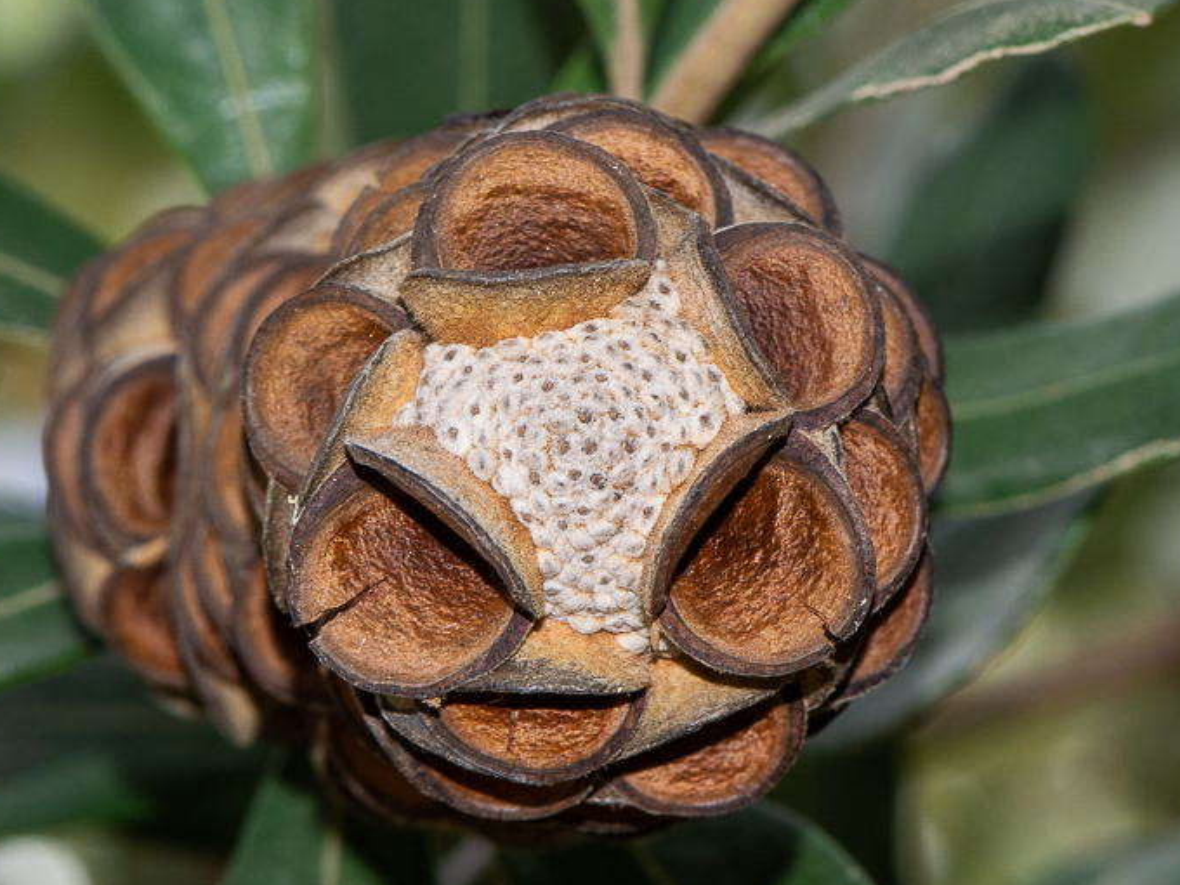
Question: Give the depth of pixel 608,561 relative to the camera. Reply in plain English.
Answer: 22.4 cm.

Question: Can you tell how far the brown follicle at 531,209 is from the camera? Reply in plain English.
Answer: 23.0 cm or so.

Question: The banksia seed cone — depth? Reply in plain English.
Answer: 22.3 cm or so.

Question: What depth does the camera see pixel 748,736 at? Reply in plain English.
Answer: The camera is 23.8 cm from pixel 748,736.

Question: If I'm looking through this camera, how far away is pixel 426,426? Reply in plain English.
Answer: Approximately 22.5 cm.

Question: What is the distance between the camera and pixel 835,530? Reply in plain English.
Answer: 22.5 cm from the camera.

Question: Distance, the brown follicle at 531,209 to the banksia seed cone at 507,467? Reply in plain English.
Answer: 2.3 cm or so.

